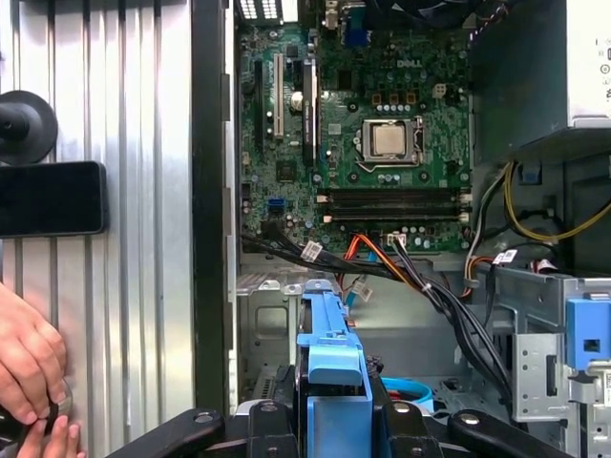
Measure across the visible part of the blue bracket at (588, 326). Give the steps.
Physical span ≈ 4.4 cm
Endpoints: (588, 300), (588, 365)
Apparent span = 365 - 300 = 65 px
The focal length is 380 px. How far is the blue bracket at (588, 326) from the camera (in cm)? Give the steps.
Depth = focal length · physical span / apparent span = 380 · 4.4 / 65 = 25.7 cm
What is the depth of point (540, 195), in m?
0.410
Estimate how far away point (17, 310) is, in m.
0.397
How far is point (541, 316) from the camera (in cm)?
28.1
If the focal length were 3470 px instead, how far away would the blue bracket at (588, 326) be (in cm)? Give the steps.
Depth = focal length · physical span / apparent span = 3470 · 4.4 / 65 = 234.9 cm
